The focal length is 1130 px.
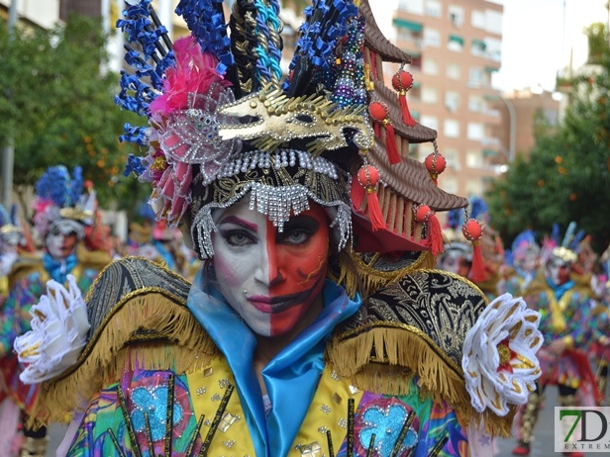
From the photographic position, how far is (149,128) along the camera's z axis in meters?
3.49

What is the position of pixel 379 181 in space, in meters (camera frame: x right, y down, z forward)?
(0.22, -0.14, 3.38)

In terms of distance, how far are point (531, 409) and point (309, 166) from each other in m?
7.99

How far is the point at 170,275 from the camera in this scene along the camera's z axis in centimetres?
366

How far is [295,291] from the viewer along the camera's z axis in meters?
3.30

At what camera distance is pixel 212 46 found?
3318 mm

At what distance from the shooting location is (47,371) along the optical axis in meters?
3.36

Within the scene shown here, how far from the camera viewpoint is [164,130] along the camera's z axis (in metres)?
3.37

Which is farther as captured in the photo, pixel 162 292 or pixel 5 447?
pixel 5 447

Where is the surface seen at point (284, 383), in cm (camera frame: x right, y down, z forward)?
(-6, 46, 333)

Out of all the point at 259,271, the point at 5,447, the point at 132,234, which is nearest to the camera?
the point at 259,271

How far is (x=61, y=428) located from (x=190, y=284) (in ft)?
26.9

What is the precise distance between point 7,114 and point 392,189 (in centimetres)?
1672

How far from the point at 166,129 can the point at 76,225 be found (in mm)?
6204

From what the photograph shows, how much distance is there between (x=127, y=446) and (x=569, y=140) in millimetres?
26903

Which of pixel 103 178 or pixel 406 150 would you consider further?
pixel 103 178

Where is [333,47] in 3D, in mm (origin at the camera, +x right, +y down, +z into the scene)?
(83, -531, 3317)

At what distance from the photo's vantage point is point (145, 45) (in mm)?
3454

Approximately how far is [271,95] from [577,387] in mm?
8460

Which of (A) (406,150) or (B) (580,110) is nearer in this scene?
(A) (406,150)

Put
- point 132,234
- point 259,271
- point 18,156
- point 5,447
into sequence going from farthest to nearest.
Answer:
point 18,156, point 132,234, point 5,447, point 259,271

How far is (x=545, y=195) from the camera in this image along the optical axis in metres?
38.8

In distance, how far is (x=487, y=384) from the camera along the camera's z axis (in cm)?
322
